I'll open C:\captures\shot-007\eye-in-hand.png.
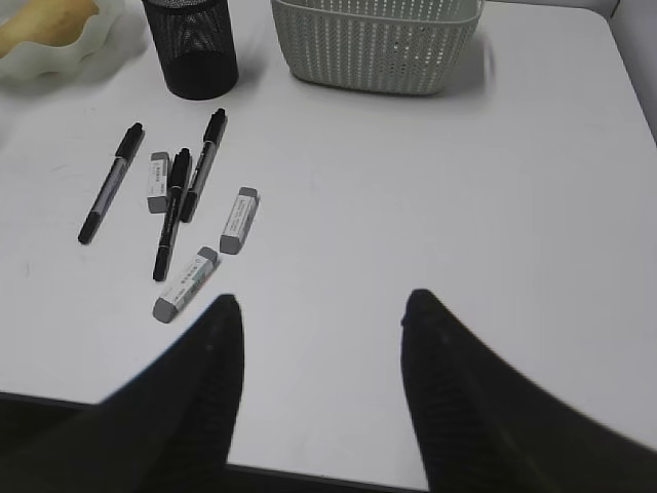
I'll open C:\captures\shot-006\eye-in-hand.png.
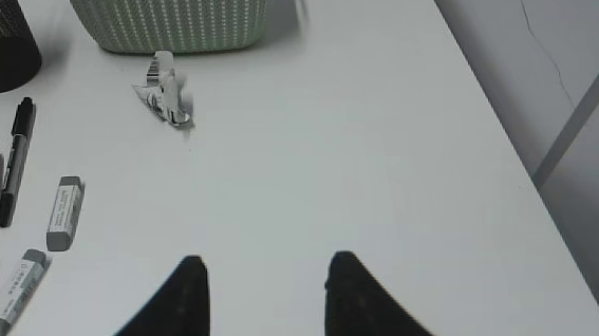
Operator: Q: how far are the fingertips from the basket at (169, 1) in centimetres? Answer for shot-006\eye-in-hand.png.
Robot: From the fingertips, the distance to the basket at (169, 1) comes to 38.8 centimeters.
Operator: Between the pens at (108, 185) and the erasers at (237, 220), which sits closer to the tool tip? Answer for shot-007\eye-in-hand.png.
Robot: Among the pens at (108, 185) and the erasers at (237, 220), the end effector's fingertips are closer to the erasers.
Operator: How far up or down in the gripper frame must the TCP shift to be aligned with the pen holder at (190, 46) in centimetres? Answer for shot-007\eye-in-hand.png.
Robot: Looking through the wrist camera, the vertical separation between the gripper's forward line and the pen holder at (190, 46) is 3.3 centimeters up.
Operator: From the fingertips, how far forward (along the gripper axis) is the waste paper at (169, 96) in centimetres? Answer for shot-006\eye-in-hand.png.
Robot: Looking down the gripper's axis, the fingertips are behind the waste paper at (169, 96) by 33.6 centimeters.
